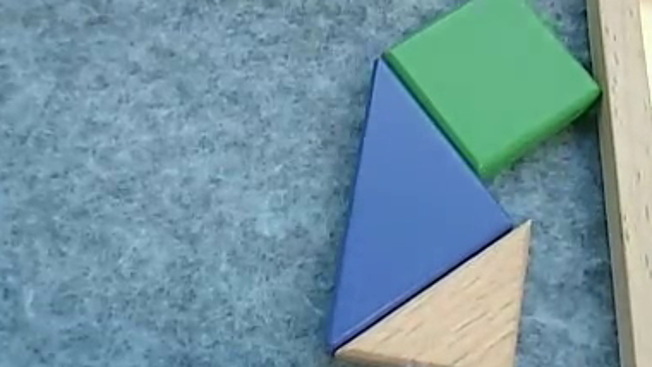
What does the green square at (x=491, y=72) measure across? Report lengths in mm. ~32 millimeters
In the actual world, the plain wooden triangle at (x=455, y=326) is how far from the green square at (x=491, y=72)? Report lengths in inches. ~2.1 inches
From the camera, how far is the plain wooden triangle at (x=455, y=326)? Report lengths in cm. ~14.5 centimeters
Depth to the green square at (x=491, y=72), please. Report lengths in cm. ~16.0 centimeters
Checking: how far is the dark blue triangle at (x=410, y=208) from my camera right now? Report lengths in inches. ~6.0 inches
